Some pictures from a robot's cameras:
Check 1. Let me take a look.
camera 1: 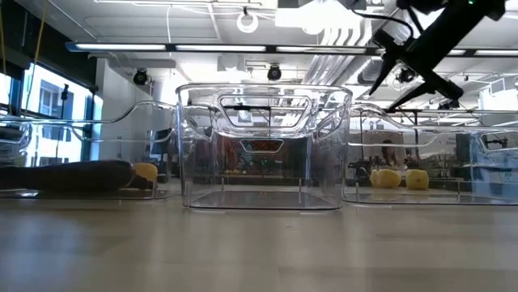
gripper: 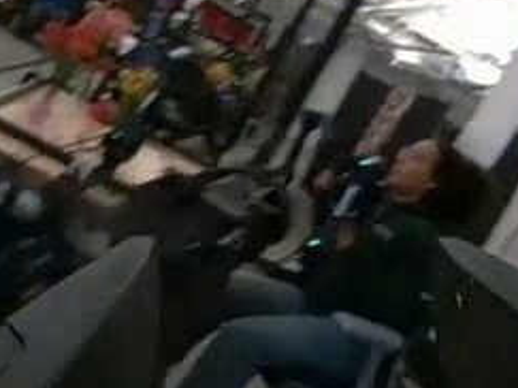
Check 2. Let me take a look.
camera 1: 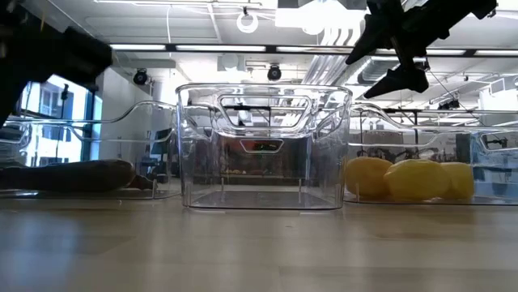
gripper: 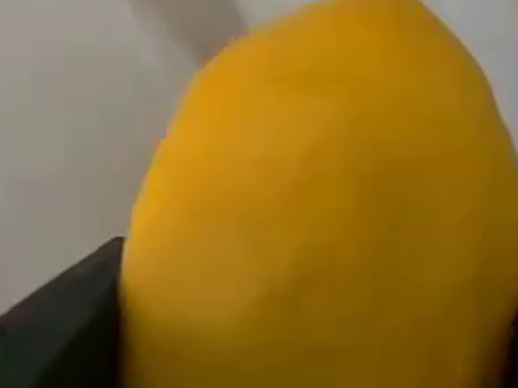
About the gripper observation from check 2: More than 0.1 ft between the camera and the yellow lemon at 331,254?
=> Yes.
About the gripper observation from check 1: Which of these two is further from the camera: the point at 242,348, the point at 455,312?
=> Of the point at 242,348 and the point at 455,312, the camera is farther from the point at 242,348.
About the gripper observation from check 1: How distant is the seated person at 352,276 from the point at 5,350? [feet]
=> The real-world distance between the point at 5,350 and the seated person at 352,276 is approximately 6.9 ft.
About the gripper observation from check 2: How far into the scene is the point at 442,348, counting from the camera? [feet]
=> The camera sees the point at 442,348 at a depth of 0.3 ft.
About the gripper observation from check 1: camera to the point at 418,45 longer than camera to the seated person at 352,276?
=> Yes.
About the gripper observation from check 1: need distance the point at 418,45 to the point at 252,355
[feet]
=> A string stretched from the point at 418,45 to the point at 252,355 would measure 12.0 ft.
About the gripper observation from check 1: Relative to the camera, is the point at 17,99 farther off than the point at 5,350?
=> Yes.
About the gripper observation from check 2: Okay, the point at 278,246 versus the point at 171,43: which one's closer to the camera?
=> The nearer to the camera, of the point at 278,246 and the point at 171,43, is the point at 278,246.
